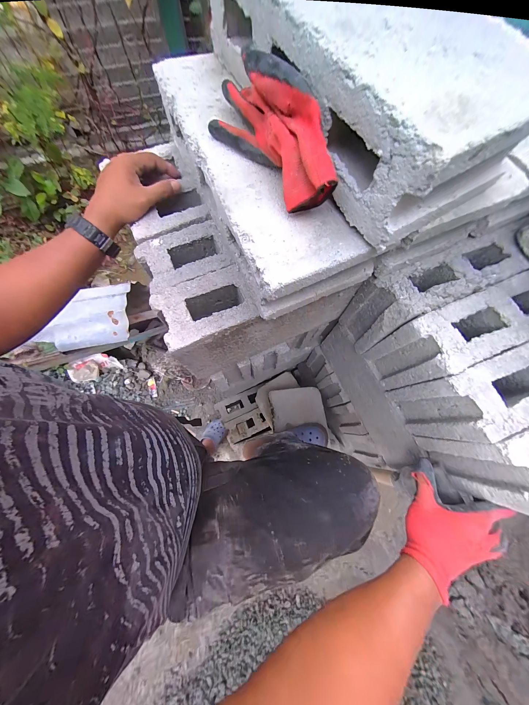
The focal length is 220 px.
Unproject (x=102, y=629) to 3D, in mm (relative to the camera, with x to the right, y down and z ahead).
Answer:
(-103, 177, 144)

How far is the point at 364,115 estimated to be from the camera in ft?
0.621

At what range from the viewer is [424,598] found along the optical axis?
0.282 metres

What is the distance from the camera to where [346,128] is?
214 millimetres

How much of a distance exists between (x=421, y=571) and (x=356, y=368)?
37.6 cm

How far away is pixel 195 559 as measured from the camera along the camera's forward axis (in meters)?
0.357

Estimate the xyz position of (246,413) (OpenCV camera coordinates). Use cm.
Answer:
(-8.5, 27.9, 103.1)

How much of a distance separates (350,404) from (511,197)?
1.765 feet

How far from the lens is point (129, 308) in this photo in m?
1.078

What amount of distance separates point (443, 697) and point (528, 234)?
6.164ft

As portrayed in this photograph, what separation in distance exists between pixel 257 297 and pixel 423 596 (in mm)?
436

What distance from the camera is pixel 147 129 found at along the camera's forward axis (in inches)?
44.19

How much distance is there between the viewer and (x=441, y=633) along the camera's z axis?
3.466 ft

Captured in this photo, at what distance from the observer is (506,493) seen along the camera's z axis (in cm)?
30.9

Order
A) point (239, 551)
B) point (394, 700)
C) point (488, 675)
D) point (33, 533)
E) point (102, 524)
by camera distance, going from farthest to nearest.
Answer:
1. point (488, 675)
2. point (239, 551)
3. point (394, 700)
4. point (102, 524)
5. point (33, 533)

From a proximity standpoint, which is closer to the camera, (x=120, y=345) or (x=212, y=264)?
(x=212, y=264)

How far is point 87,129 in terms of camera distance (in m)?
1.062

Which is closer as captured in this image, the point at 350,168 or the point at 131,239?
the point at 350,168

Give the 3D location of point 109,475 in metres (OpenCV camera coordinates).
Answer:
(-0.159, 0.126, 0.231)

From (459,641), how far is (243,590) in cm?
148.4

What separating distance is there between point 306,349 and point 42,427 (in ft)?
2.108

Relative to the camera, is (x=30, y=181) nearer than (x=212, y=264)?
No

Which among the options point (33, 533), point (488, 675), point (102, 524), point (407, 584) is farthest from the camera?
point (488, 675)
